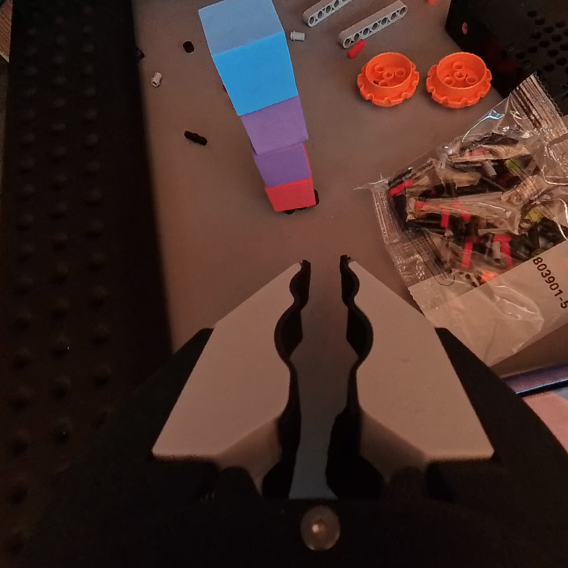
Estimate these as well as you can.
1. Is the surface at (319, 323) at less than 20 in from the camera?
Yes
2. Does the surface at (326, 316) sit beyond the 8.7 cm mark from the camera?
Yes
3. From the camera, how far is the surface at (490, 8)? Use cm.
20.3 cm
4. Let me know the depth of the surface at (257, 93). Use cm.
13.1 cm
